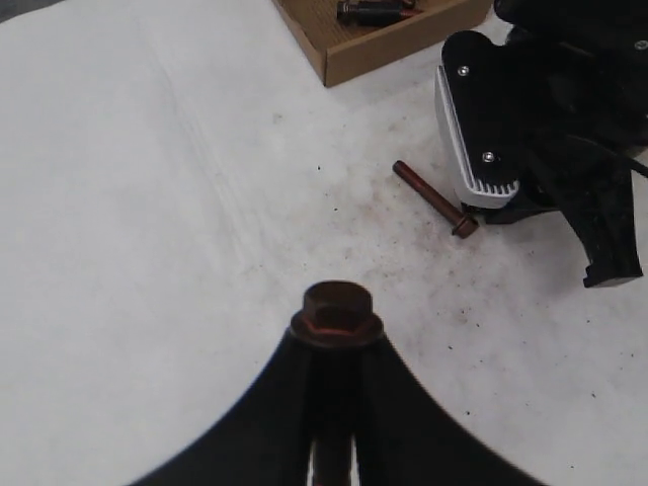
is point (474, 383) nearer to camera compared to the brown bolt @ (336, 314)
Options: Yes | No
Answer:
No
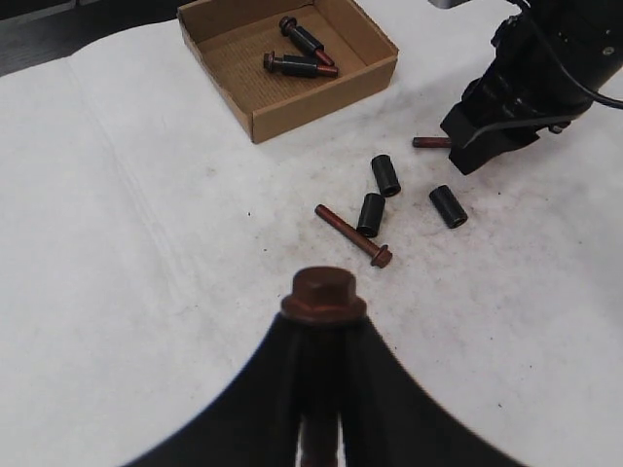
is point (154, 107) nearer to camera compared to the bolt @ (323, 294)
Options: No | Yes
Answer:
No
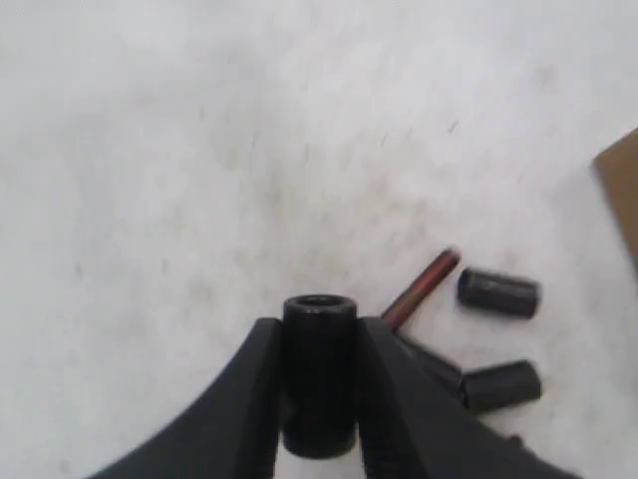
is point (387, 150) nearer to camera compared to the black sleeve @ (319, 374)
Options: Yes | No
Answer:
No
